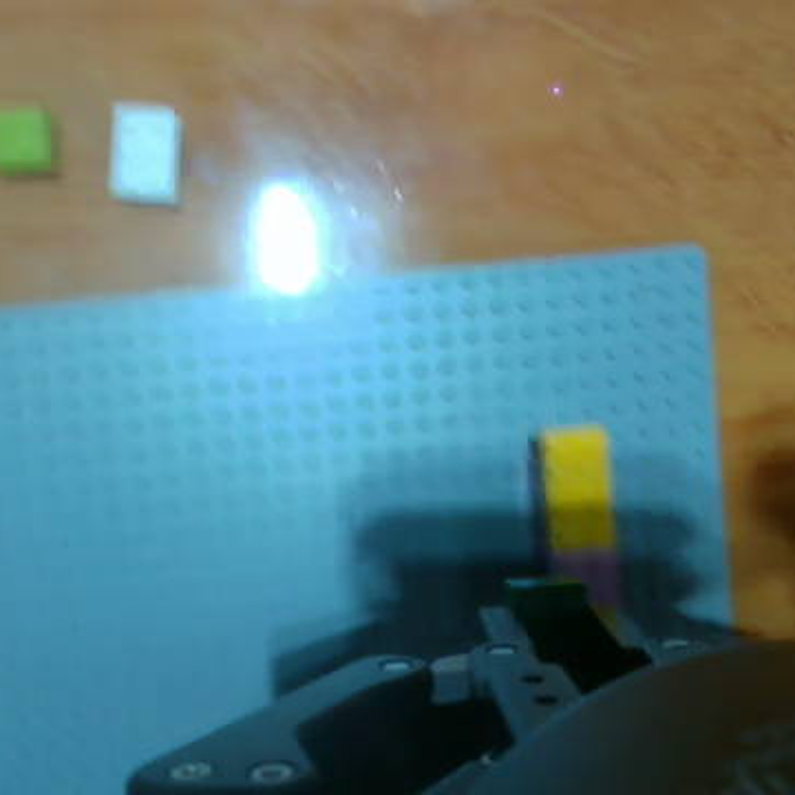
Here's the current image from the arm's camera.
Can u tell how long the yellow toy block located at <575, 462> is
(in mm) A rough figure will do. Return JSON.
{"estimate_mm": 32}
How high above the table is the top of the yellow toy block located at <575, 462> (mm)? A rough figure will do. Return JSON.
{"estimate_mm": 19}
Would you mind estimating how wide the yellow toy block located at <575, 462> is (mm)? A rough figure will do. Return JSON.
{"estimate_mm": 17}
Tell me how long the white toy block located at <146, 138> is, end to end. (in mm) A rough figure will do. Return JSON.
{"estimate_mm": 26}
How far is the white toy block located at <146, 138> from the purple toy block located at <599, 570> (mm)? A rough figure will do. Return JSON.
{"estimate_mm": 167}
